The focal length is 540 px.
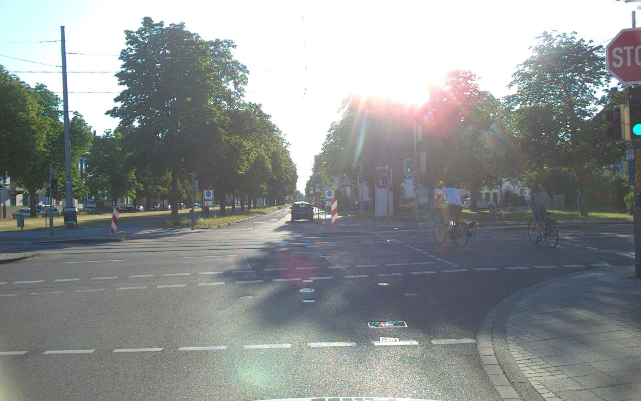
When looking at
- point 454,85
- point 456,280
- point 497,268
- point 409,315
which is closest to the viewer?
point 409,315

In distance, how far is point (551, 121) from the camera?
1242 inches

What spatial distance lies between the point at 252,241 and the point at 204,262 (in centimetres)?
610

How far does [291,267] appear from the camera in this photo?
1192 centimetres

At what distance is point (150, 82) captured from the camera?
34.6 m

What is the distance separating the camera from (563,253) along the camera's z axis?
13.6 metres

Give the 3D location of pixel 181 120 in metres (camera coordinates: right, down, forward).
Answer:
(-10.58, -5.33, 39.54)

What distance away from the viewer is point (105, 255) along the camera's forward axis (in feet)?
50.3

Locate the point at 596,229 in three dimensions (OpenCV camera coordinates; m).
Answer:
(10.78, 1.20, 21.46)

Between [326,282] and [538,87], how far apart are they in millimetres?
29625

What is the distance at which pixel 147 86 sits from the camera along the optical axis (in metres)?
34.6

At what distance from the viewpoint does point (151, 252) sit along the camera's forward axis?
51.9 ft

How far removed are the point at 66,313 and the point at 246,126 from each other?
40719 millimetres

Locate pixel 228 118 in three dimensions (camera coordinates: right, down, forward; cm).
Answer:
(-788, -611, 4369)

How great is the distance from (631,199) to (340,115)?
24.3 meters

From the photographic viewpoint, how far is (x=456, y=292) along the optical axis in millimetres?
8929

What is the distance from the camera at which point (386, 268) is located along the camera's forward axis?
11.5m

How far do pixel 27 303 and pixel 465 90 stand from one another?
29176 mm

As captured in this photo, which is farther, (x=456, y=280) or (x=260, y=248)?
(x=260, y=248)

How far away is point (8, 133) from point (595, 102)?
172ft

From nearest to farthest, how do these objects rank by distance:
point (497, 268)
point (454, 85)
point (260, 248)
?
point (497, 268)
point (260, 248)
point (454, 85)

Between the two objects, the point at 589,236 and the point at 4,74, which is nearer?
the point at 589,236

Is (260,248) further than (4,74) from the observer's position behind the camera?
No
